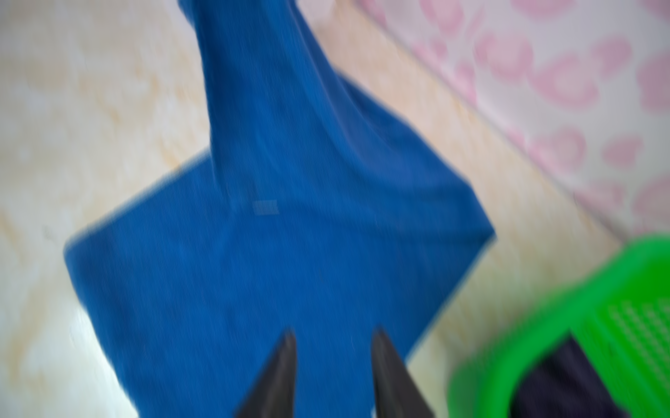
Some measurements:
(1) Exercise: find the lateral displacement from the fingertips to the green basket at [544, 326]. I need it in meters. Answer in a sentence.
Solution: The left/right displacement of the green basket at [544, 326] relative to the tool tip is 0.13m to the right.
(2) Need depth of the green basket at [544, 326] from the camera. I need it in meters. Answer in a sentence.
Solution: Looking through the camera, the green basket at [544, 326] is about 0.15m away.
